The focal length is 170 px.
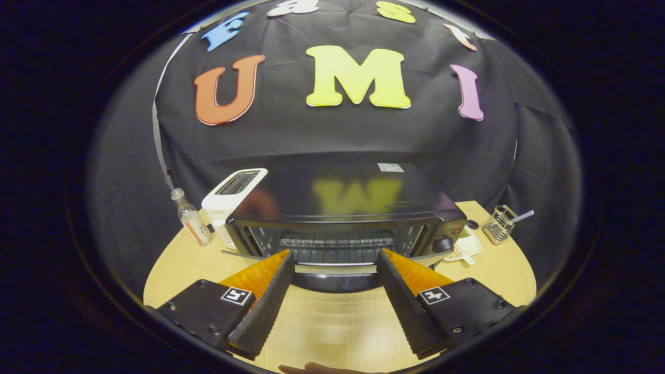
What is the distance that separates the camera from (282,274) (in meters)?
0.11

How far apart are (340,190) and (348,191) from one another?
1.2 centimetres

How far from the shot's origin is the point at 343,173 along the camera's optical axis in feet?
1.02

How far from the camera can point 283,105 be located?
463mm

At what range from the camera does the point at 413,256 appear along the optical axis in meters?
0.24

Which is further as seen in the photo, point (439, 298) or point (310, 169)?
point (310, 169)

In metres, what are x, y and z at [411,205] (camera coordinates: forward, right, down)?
(0.203, 0.097, 0.024)

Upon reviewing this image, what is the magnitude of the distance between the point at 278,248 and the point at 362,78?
61.3 cm

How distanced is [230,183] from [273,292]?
0.38 meters

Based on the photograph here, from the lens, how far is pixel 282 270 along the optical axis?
10.8 cm

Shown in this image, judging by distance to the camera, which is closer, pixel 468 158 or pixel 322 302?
pixel 322 302

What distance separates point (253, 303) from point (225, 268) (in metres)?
0.35

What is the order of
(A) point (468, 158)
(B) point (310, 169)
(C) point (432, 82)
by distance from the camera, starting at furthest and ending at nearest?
(A) point (468, 158) → (C) point (432, 82) → (B) point (310, 169)

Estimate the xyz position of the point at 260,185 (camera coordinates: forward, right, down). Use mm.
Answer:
(269, -133, -9)

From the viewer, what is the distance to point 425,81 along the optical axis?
1.382ft

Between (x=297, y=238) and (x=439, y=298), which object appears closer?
(x=439, y=298)

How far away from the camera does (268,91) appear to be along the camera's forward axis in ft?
1.41

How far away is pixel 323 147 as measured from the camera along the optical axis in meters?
0.54

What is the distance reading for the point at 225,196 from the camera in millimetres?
304

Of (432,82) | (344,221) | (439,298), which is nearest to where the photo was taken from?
(439,298)

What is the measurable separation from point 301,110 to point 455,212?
1.711 feet

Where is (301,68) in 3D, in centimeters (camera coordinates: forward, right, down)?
(40.2, -12.0, -46.7)

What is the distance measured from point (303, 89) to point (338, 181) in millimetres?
412
